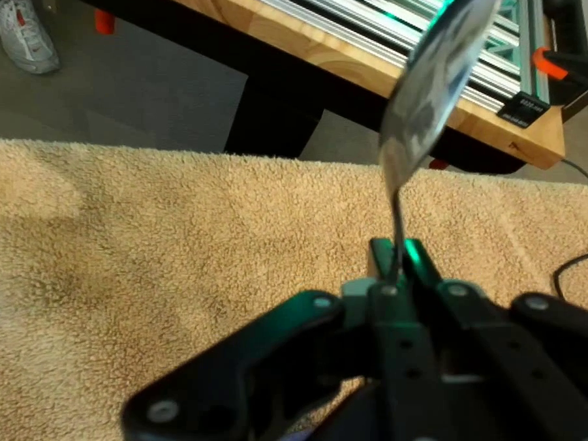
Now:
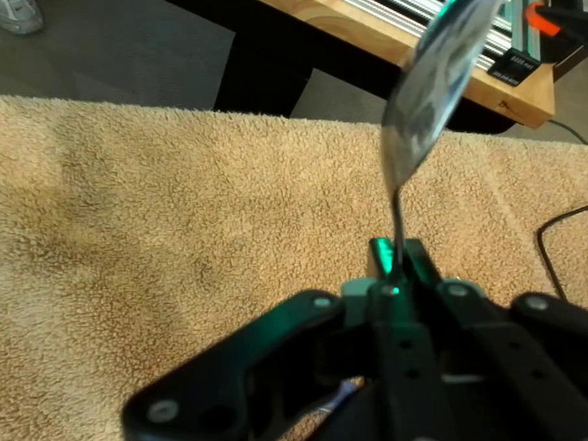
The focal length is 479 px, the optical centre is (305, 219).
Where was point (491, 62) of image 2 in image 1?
[501, 105]
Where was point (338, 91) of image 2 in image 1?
[345, 129]
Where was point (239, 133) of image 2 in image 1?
[254, 176]
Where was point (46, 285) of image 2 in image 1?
[60, 331]
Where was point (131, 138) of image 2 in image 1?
[148, 181]
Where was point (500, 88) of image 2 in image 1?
[510, 130]
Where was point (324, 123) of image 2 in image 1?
[337, 166]
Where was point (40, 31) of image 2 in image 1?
[56, 71]
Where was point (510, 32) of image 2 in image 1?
[518, 76]
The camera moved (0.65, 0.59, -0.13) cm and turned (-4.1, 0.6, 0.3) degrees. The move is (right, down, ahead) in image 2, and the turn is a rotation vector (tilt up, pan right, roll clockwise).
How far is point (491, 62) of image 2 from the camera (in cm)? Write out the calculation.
Match in image 1: (501, 105)
Lens distortion: small
With the camera's turn undone = (501, 105) rotated by (4.1, -0.6, -0.3) degrees = (498, 68)
Disparity in x = 498 - 491 = 7 px, too small to triangulate
Estimated depth ~ 49.9 cm
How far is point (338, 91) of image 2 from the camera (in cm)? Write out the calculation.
Match in image 1: (345, 129)
Lens distortion: small
With the camera's turn undone = (345, 129) rotated by (4.1, -0.6, -0.3) degrees = (340, 93)
Disparity in x = 340 - 338 = 2 px, too small to triangulate
Estimated depth ~ 138.2 cm
